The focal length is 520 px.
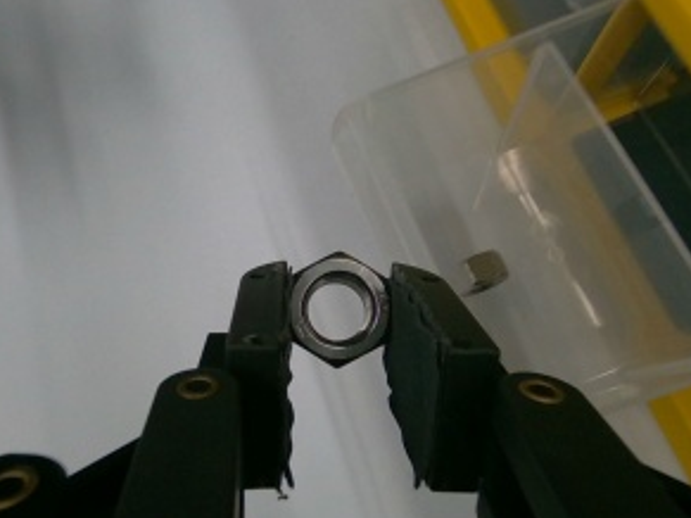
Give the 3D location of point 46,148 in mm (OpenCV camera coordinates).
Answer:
(-181, -67, 295)

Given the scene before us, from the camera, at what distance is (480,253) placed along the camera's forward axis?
9.77 inches

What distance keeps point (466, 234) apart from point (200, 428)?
226mm

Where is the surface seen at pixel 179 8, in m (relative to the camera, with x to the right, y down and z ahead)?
(-0.107, -0.161, 0.322)

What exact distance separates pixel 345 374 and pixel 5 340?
7.24 inches

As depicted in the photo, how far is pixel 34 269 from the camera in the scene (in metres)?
0.27

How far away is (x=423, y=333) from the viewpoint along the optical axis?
0.09 metres

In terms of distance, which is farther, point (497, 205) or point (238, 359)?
point (497, 205)

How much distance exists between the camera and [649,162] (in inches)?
9.91

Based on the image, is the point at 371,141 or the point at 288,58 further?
the point at 288,58

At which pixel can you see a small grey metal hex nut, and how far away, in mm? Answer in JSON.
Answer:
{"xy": [336, 310], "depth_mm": 260}

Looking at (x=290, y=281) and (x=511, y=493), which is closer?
(x=511, y=493)

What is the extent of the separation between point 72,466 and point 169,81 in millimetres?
223

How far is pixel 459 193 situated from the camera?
27.6 centimetres

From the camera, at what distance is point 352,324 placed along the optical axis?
25.7cm

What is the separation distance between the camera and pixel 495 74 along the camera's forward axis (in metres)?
0.20

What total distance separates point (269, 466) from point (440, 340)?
31mm

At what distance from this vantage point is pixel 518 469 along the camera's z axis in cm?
6.3
